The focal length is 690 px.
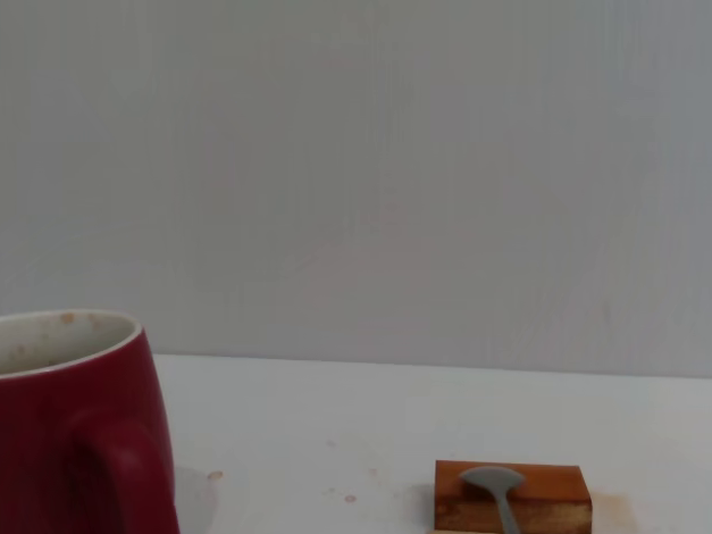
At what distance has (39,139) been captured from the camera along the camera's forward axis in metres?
0.468

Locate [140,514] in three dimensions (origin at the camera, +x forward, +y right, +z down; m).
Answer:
(0.202, -0.063, 0.072)

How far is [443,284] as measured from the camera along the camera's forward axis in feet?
1.462

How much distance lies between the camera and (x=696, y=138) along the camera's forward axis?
39.6 centimetres

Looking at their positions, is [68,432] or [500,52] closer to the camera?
[68,432]

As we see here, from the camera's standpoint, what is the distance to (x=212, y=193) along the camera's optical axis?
456mm

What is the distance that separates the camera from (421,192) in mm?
431

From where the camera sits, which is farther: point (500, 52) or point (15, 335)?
point (500, 52)

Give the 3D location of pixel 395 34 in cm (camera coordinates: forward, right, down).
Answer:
(40.8, 2.3, -13.7)

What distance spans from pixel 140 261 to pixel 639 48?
0.343 meters

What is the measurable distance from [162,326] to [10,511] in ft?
0.903

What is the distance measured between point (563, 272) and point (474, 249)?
0.057 metres

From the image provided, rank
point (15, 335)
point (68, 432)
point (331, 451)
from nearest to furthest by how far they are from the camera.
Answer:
point (68, 432) < point (15, 335) < point (331, 451)

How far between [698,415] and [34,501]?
33.3 centimetres

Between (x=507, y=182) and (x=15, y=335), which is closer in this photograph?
(x=15, y=335)

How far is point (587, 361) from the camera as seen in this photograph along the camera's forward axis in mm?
442

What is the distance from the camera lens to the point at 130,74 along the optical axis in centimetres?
44.4

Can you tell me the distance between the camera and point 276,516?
0.291 m

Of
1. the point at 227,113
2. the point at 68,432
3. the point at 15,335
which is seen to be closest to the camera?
the point at 68,432

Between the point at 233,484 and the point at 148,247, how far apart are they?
0.213 meters

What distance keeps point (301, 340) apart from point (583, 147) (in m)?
0.221

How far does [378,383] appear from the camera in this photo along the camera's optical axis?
43.3 centimetres

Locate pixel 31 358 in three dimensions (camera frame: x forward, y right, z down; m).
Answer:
(0.279, -0.129, 0.037)
